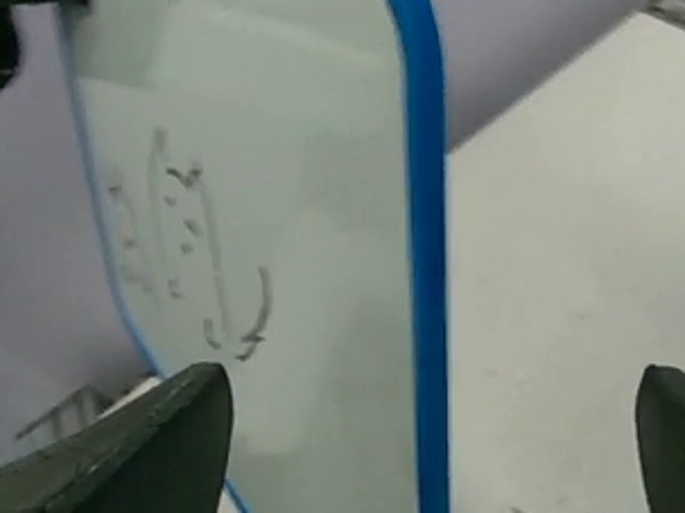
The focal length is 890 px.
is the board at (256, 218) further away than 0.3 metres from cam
no

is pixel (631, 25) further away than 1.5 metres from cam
no

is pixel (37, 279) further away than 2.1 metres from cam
no

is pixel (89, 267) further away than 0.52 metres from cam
yes

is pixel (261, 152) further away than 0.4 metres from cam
no

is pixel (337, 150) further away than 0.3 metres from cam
no

